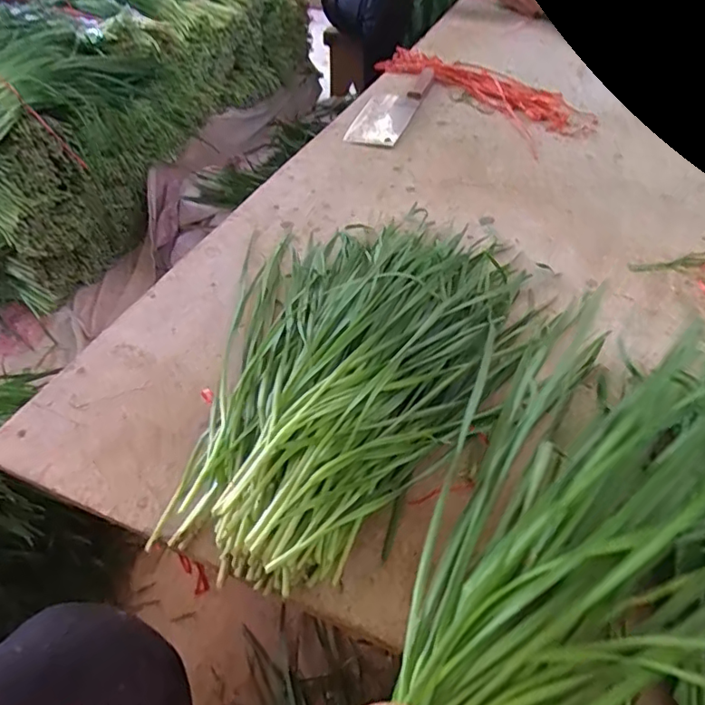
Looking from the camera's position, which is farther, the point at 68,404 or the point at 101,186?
the point at 101,186

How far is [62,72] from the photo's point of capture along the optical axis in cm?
98.0

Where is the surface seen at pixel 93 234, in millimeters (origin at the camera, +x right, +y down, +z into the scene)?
(-567, -259, 1223)

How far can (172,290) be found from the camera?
24.66 inches

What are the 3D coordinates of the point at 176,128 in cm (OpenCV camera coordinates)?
(-40.0, -50.9, 126.7)

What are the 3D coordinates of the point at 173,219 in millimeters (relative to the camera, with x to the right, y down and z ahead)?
(-401, -297, 1249)

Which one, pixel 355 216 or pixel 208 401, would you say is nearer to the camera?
pixel 208 401

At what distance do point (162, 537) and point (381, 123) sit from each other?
718 millimetres

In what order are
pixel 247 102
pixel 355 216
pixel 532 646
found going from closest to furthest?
pixel 532 646, pixel 355 216, pixel 247 102

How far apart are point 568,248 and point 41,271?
1.051 metres

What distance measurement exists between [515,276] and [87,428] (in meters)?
0.468

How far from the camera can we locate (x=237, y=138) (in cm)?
148.1

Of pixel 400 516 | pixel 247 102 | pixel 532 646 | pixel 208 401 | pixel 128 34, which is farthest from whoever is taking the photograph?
pixel 247 102

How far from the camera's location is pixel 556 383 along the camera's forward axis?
0.522 m

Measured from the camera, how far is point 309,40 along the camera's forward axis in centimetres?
168.2

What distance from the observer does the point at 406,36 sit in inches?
58.47

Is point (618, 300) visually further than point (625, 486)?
Yes

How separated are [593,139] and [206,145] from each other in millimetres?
929

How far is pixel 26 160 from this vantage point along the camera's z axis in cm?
100.6

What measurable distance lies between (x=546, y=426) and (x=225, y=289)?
1.209 ft

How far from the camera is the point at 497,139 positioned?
87.2cm

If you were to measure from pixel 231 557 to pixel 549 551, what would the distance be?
0.218 m

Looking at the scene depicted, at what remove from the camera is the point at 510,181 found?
2.570 feet
